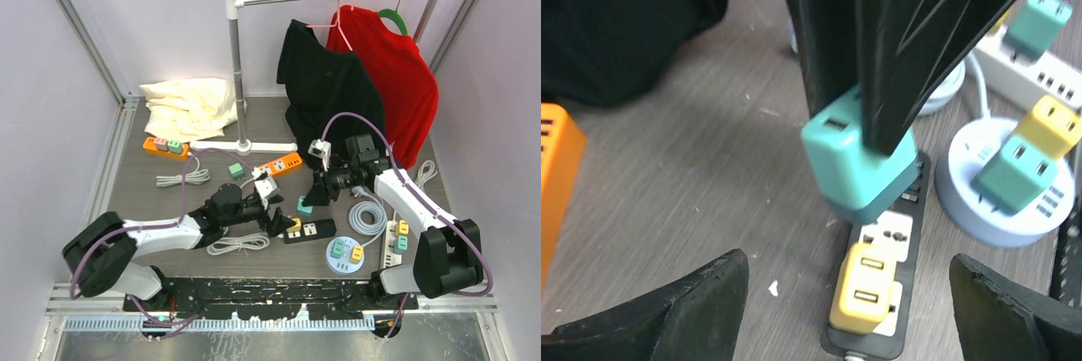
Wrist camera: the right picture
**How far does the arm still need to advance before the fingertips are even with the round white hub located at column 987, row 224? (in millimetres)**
Around 93 mm forward.

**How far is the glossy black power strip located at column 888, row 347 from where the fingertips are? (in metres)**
My estimate: 0.101 m.

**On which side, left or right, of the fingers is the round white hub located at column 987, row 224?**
From what I can see, right.

